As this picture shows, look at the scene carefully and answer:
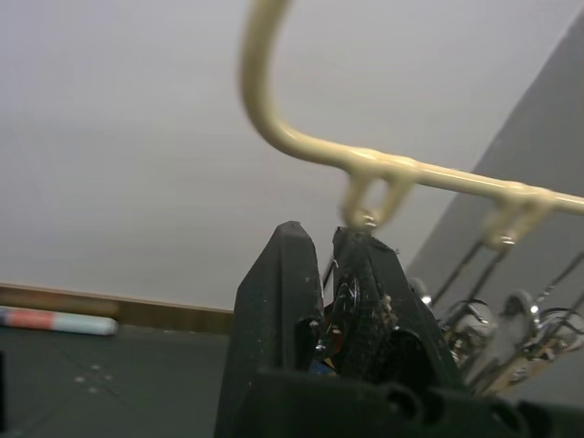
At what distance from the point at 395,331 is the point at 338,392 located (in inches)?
0.77

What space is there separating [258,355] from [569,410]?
47 millimetres

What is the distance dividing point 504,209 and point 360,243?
65 mm

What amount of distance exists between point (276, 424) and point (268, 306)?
0.02m

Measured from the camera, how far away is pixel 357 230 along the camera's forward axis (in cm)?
9.7

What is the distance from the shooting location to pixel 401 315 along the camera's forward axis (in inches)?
2.63

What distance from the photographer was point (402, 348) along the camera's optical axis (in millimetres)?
65

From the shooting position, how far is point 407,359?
64mm

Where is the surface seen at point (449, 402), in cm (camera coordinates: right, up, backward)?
(2.2, -2.5, -5.0)

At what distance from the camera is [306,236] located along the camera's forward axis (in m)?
0.09

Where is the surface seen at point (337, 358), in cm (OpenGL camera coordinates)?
(0.9, -3.0, -7.7)

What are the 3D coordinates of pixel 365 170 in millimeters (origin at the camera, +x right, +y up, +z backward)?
(20, 13, -98)

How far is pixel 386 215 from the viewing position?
0.10 m

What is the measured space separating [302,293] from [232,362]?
0.02 meters

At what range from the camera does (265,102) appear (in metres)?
0.11

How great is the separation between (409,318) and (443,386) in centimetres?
1.2

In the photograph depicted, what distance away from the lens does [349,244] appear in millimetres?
89

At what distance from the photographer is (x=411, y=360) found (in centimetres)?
6.3
